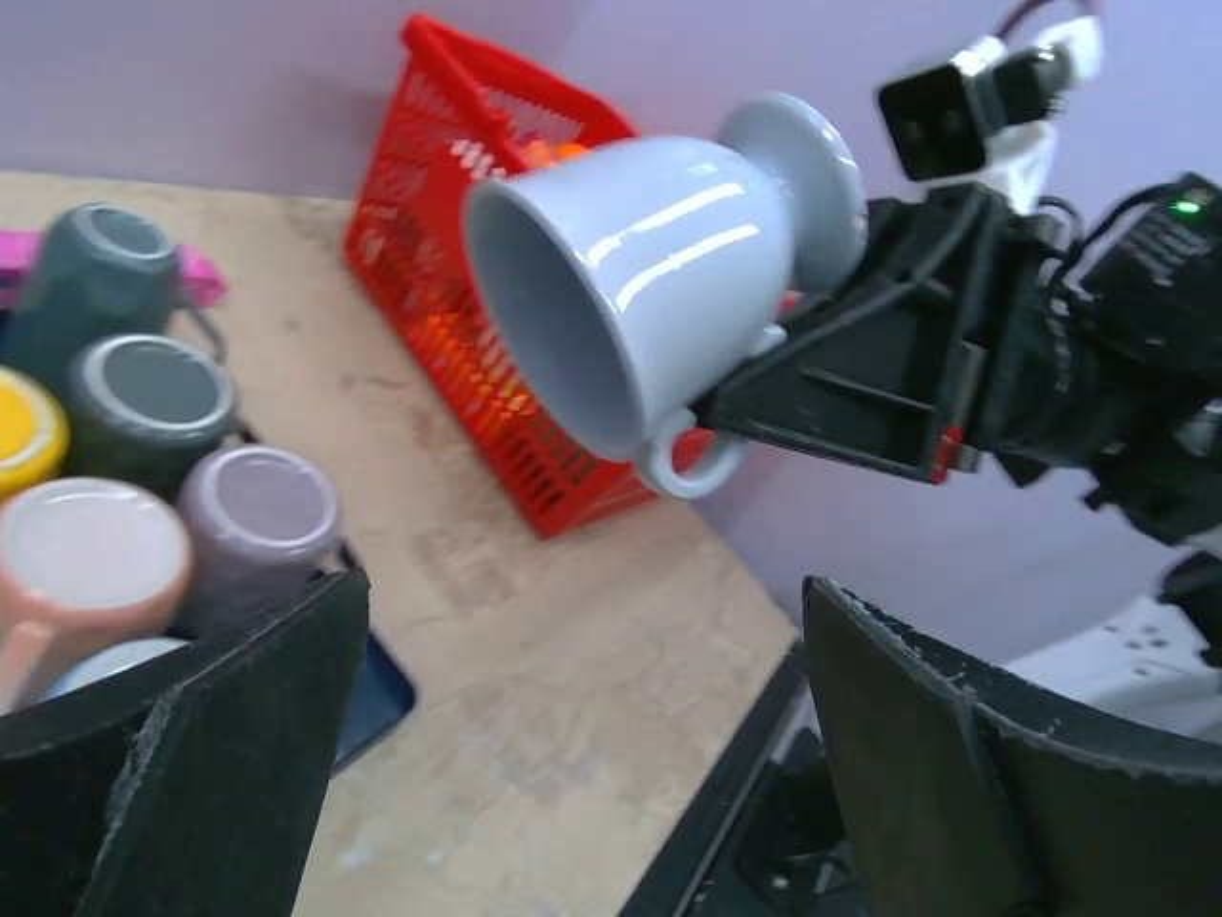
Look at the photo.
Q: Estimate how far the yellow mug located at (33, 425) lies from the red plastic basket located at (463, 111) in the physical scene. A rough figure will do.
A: 398 millimetres
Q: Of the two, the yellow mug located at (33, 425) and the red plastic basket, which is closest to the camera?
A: The yellow mug
